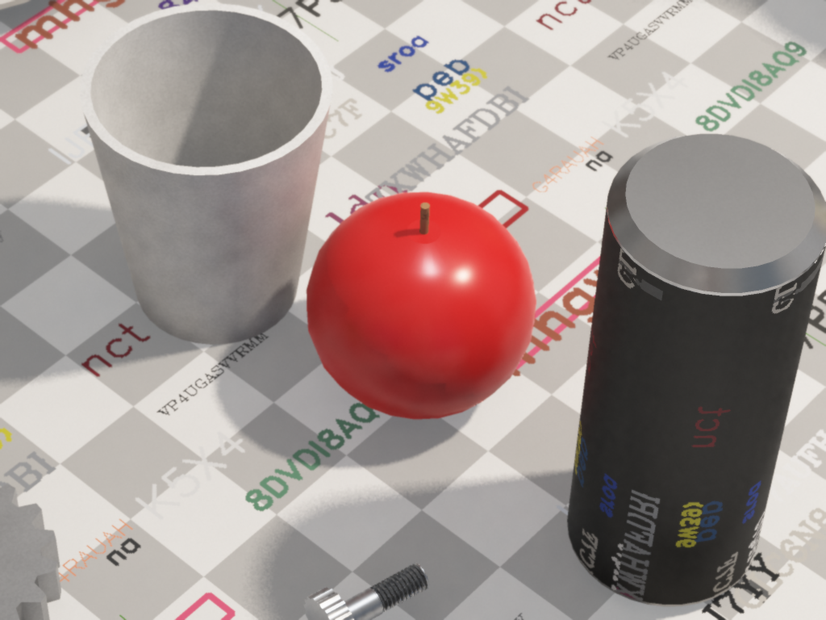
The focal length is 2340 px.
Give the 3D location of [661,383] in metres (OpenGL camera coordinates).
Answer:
(0.060, -0.018, -0.568)

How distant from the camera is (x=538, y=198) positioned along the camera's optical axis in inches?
29.24

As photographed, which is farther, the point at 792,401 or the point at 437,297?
the point at 792,401

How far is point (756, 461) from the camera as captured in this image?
596 millimetres

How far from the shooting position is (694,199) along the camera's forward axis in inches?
21.85

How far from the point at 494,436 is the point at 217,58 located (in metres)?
0.137

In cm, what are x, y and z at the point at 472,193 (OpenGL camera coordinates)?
(1.9, 3.7, -74.3)

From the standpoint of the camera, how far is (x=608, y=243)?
0.559m

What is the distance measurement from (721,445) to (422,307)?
98 mm

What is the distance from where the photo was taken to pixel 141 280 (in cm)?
68.7

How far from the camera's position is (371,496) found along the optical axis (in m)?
0.662

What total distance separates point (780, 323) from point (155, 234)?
192 millimetres

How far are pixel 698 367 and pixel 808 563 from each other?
0.114m

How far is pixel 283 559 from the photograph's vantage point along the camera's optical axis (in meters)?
0.646

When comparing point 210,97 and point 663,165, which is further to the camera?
point 210,97

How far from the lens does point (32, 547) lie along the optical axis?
0.630 m

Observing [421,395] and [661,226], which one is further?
[421,395]
